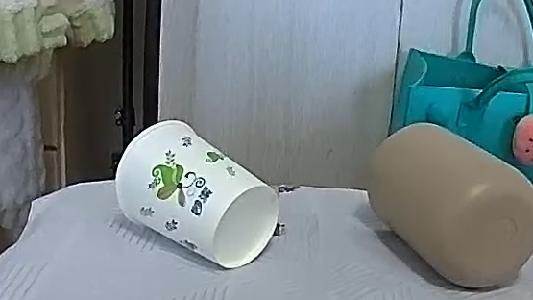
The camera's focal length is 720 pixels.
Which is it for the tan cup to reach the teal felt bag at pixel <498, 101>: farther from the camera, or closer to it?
farther
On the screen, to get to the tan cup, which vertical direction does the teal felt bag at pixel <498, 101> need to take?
down
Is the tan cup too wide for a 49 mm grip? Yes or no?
yes
